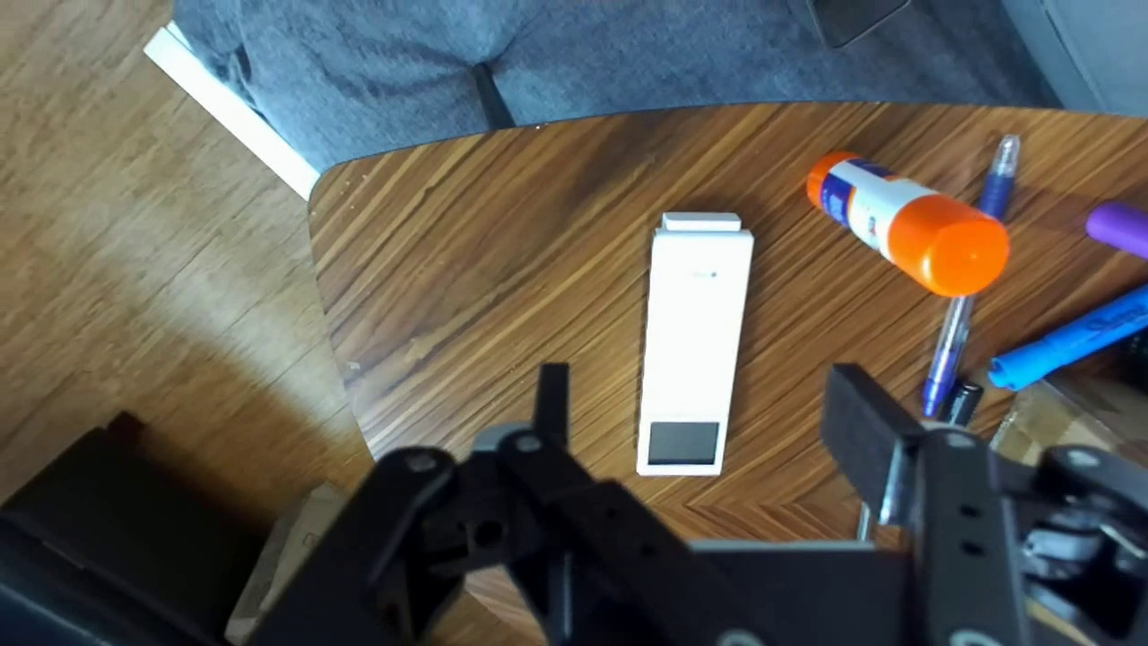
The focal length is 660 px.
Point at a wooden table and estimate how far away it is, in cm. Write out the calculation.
Pixel: (467, 297)
Edge pixels: (326, 321), (1062, 321)
Apparent size = 1062 − 326 = 736 px
Real size ≈ 35.9 cm
Distance = focal length × real size / apparent size = 660 × 35.9 / 736 = 32.2 cm
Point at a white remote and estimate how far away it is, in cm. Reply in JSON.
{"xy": [691, 342], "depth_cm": 30.4}
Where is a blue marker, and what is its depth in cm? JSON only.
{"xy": [1071, 336], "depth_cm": 31.4}
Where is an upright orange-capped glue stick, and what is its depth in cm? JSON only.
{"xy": [906, 224], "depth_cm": 21.3}
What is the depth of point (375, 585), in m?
0.09
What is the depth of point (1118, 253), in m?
0.31
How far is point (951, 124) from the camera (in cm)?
28.4
